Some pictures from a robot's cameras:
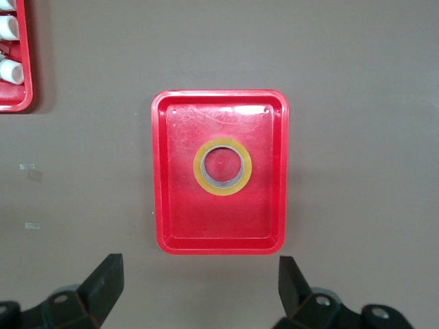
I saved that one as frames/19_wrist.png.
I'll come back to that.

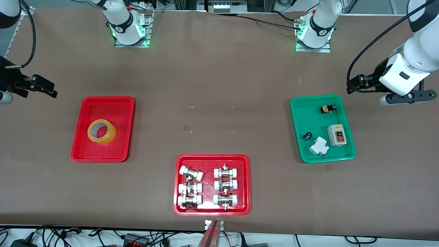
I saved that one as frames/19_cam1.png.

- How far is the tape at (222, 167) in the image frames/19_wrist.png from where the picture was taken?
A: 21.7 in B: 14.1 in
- A
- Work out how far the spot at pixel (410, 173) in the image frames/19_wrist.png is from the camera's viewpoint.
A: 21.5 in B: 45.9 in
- A
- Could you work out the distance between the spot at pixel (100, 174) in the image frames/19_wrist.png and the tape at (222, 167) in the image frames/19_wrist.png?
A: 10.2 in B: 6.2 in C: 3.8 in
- A
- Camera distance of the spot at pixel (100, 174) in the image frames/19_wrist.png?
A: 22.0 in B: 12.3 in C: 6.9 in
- A
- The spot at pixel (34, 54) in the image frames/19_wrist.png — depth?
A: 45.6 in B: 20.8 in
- B
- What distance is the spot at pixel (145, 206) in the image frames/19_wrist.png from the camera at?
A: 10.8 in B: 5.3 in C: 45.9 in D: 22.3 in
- D
